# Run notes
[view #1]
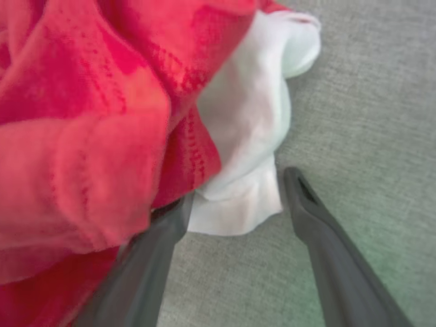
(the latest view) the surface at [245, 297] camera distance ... 9.8 cm
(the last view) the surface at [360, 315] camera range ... 5.0 cm
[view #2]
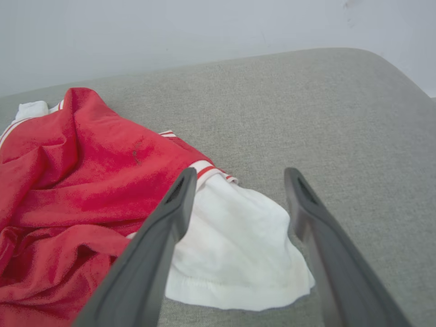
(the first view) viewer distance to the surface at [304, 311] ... 9.1 cm
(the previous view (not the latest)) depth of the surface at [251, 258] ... 9.6 cm
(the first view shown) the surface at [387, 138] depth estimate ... 8.0 cm
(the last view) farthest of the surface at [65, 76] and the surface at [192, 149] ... The surface at [65, 76]
